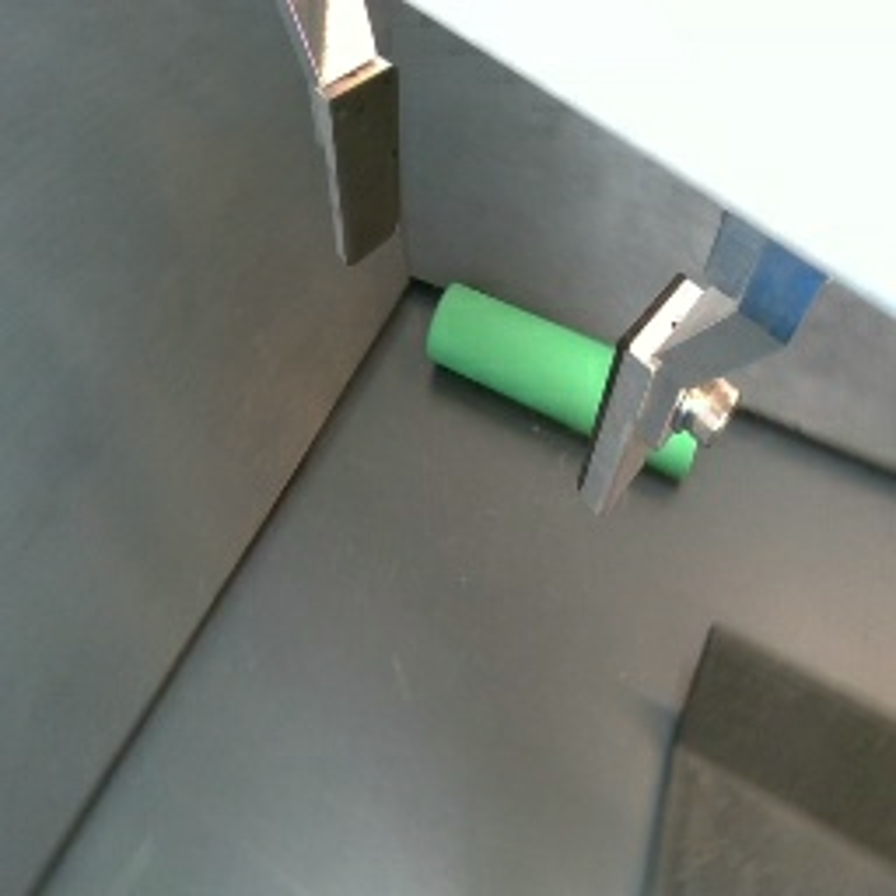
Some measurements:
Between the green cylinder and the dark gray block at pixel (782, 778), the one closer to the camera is the dark gray block.
